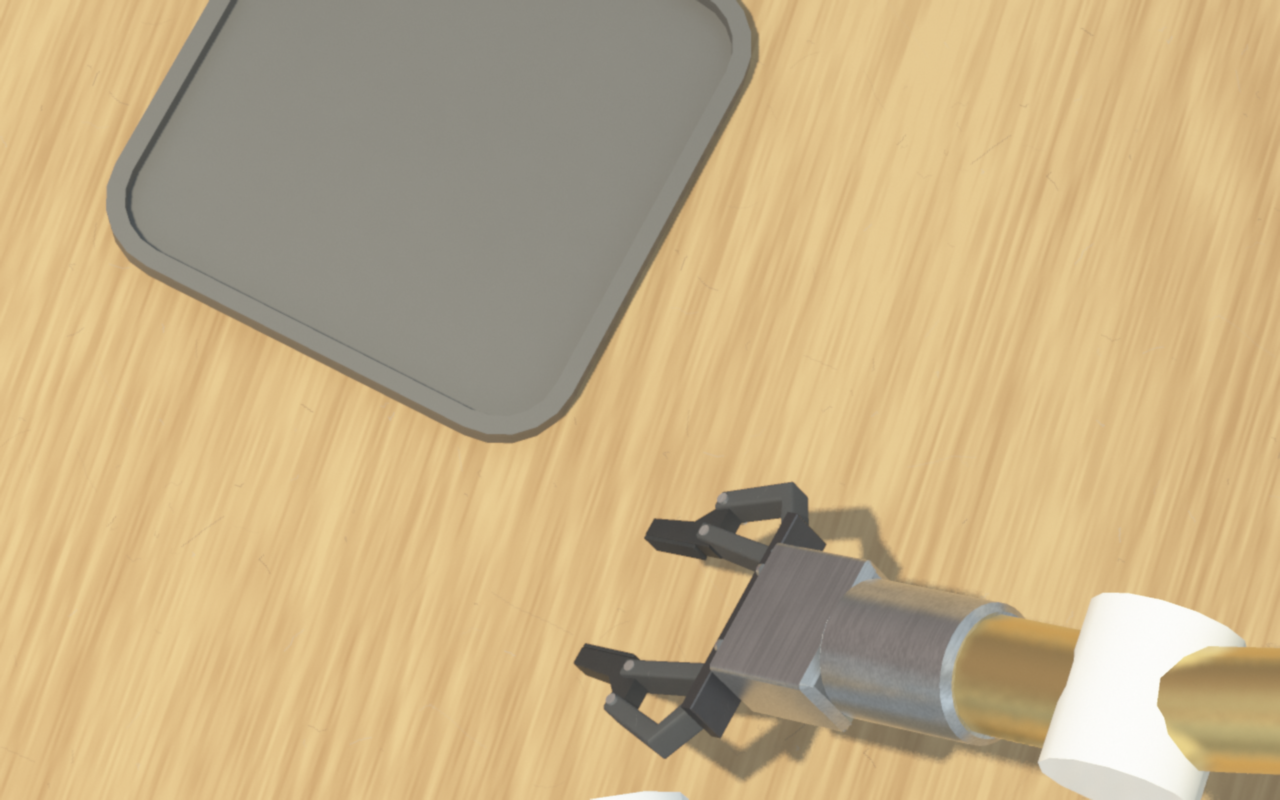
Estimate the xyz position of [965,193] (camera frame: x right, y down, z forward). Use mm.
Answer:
(135, -86, 2142)

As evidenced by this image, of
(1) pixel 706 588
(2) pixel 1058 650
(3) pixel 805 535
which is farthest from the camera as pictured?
(1) pixel 706 588

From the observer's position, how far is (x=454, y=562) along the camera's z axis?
82.48 inches

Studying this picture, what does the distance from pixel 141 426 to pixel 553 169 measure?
201 millimetres

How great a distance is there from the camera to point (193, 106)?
2.143m

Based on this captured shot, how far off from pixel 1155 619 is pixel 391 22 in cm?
51.0

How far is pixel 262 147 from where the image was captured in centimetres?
213.8

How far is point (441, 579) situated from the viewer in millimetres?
2093

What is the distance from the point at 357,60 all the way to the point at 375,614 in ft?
0.775

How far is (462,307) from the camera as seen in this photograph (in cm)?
212.1

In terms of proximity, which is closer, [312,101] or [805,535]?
[805,535]

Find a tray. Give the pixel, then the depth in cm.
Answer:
(429, 183), 213.6 cm

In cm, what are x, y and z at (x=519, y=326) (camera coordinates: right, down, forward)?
(-4.9, -3.0, 212.0)

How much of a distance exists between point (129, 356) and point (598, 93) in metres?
0.223

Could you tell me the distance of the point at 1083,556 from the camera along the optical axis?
2101 millimetres

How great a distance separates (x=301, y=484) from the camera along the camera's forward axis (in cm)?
210.3

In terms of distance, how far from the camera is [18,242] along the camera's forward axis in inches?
83.79

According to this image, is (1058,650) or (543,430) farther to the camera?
(543,430)
